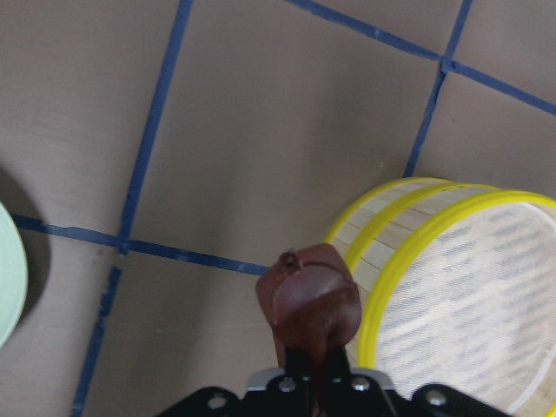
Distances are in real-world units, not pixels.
Straight-line distance, pixel (146, 232) to pixel (249, 261): 96mm.
The camera depth at the bun @ (308, 303) is 140mm.
Pixel (146, 232) appears at a camera distance of 348mm.
Of pixel (67, 23) and pixel (249, 261), the lower depth value goes to pixel (67, 23).
